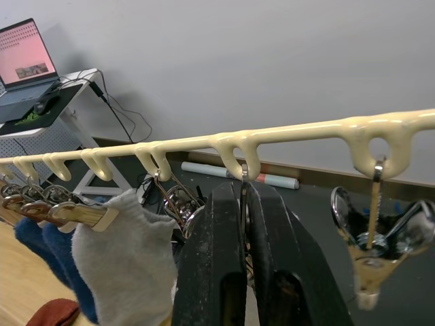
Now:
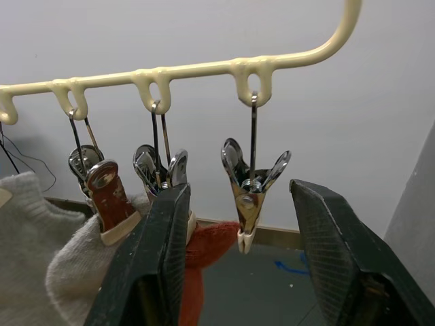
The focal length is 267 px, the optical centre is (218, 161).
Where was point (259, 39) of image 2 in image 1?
out of view
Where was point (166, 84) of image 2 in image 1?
moved
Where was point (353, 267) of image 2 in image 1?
on the gripper
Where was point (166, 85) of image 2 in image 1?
moved
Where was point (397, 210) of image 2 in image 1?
out of view
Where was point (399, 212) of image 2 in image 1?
out of view
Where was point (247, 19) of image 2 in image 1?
out of view
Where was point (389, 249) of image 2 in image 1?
on the gripper
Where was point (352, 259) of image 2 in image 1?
on the gripper
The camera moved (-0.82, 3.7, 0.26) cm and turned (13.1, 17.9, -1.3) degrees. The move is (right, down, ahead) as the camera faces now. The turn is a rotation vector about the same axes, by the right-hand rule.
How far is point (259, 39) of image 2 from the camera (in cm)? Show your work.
Match in image 1: out of view, so can't triangulate
Depth by eye ≈ 73.1 cm
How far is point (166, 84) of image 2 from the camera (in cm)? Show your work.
Match in image 1: it moved, so can't triangulate
Depth by eye ≈ 16.2 cm
